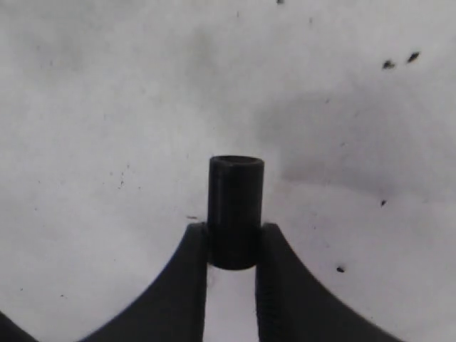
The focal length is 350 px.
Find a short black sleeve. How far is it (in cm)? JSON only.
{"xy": [236, 204], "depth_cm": 10.8}
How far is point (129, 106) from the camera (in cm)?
17.4
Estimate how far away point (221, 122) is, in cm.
17.1
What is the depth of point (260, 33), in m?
0.149
